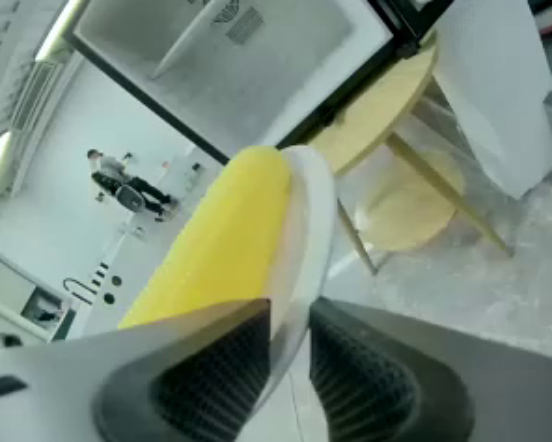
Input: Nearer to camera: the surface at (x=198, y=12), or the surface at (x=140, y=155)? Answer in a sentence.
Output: I'd say the surface at (x=198, y=12).
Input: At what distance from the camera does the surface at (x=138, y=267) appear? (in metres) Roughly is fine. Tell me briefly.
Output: Roughly 2.7 m.
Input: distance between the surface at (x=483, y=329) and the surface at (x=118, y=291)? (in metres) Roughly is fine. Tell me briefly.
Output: Around 2.6 m, point to point.
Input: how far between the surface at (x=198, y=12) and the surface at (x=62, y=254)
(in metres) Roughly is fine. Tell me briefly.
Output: Just about 5.5 m.
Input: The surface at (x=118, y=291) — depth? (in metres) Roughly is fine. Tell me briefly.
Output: 2.4 m.
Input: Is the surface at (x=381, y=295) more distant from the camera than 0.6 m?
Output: Yes
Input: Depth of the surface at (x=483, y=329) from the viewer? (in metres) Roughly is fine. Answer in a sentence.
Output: Its depth is about 0.7 m.
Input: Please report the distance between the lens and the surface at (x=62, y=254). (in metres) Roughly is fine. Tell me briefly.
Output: Roughly 4.5 m.
